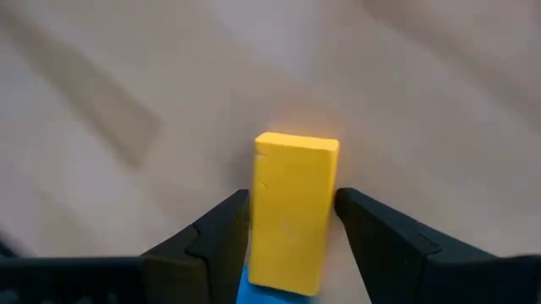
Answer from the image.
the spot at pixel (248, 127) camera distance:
114 millimetres
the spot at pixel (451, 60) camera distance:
94 millimetres
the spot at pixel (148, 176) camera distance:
129 millimetres
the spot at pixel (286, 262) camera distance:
110 millimetres
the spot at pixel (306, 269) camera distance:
110 millimetres
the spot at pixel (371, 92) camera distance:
102 millimetres
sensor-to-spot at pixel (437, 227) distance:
110 millimetres
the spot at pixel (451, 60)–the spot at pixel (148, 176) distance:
133 millimetres
